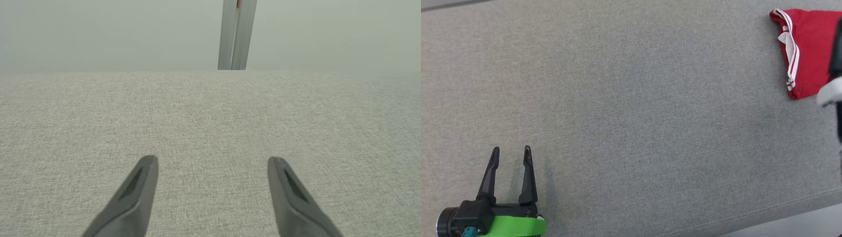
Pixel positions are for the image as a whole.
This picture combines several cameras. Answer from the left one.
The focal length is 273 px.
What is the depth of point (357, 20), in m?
0.674
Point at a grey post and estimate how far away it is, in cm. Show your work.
Location: (239, 14)
Edges: (221, 10), (254, 16)
Size in the image = √((254 − 221)² + (16 − 10)²) = 34 px
Actual size ≈ 7.8 cm
Distance = focal length × actual size ÷ size in the image = 273 × 7.8 ÷ 34 = 62.6 cm
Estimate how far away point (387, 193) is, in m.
0.199
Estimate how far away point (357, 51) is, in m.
0.728
